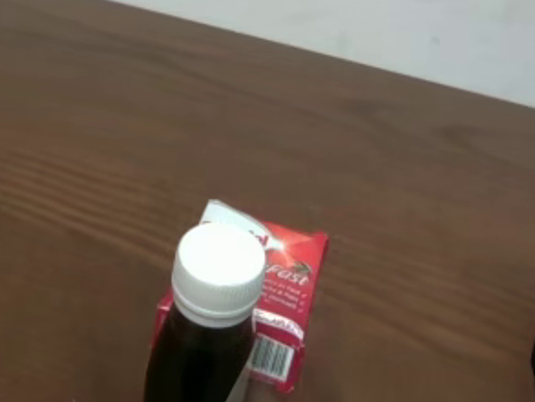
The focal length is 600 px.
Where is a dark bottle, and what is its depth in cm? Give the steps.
Position in the image: (196, 370)
Endpoints: (158, 335), (250, 350)
Size in pixels = sqrt((250 - 158)**2 + (350 - 335)**2) = 93 px
Actual size ~ 3.3 cm
Depth = focal length * actual size / size in pixels = 600 * 3.3 / 93 = 21.3 cm
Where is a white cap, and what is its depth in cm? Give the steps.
Position in the image: (218, 278)
Endpoints: (218, 223), (218, 326)
Size in pixels = 326 - 223 = 103 px
Actual size ~ 3.4 cm
Depth = focal length * actual size / size in pixels = 600 * 3.4 / 103 = 19.8 cm
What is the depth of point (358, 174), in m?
0.449
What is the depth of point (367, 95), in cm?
56.3
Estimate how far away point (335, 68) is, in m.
0.604
